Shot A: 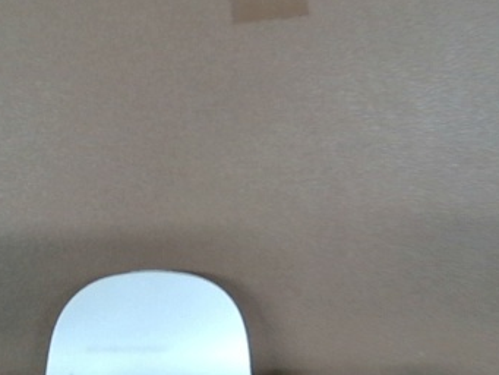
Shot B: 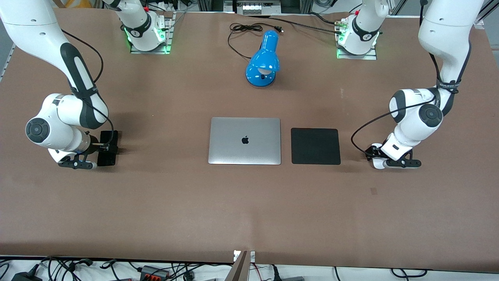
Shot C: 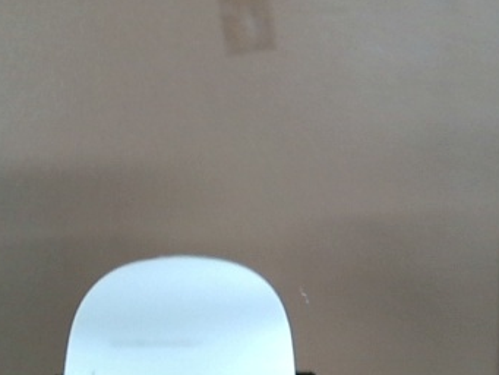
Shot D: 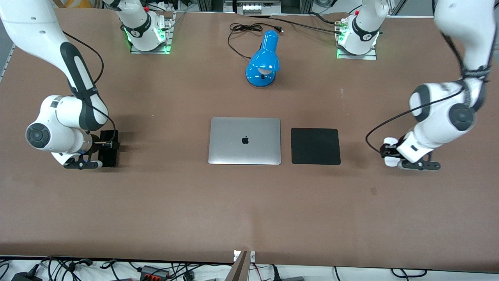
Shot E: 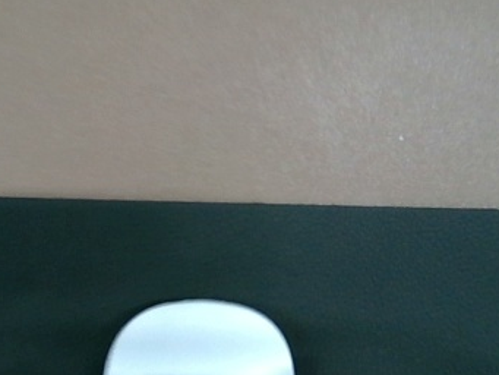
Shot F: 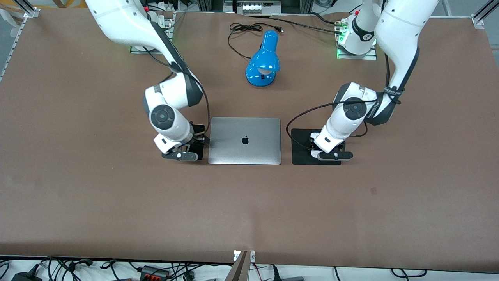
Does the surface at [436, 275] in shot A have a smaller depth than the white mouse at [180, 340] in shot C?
no

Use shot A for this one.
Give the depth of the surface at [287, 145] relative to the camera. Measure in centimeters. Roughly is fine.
17 centimeters

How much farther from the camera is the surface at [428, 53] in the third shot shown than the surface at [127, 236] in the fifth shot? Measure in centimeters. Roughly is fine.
9 centimeters

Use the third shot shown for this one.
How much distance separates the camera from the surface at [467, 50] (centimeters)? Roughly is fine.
27 centimeters

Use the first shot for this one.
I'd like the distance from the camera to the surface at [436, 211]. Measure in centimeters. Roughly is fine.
17 centimeters

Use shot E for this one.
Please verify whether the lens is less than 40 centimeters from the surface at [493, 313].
yes

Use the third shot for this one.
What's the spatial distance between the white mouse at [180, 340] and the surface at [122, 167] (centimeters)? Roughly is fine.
14 centimeters

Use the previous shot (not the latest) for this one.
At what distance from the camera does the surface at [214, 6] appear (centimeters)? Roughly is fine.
18 centimeters

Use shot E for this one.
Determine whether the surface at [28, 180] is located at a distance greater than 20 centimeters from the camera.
no

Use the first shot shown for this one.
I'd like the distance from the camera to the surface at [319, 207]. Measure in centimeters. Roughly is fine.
17 centimeters

